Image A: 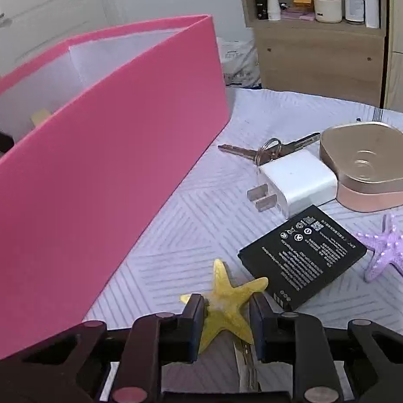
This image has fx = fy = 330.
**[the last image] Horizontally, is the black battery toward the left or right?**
right

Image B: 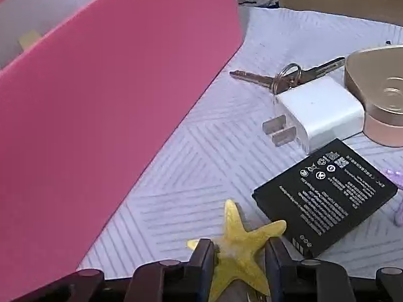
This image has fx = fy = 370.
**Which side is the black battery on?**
right

